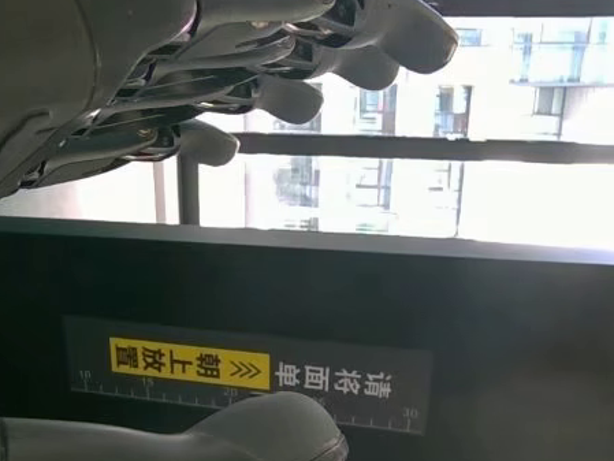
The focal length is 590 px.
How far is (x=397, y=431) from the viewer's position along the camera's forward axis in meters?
0.290

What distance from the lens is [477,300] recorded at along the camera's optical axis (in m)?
0.270

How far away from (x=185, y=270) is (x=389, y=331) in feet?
0.342

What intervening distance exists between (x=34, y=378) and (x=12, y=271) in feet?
0.203

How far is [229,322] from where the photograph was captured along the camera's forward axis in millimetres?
293

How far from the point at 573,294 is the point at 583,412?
0.057 meters

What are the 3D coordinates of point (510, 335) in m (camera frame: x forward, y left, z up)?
(0.271, -0.093, -0.048)

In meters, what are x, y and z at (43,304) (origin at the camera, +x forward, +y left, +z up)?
(0.308, 0.142, -0.040)

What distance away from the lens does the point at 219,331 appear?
0.295m

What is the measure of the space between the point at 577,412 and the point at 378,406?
0.092m

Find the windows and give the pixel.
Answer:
(464, 111)

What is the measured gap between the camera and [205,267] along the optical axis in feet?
0.950

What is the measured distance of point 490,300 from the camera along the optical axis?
0.884ft

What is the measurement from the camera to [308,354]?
0.290 meters

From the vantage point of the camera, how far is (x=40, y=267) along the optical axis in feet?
0.998
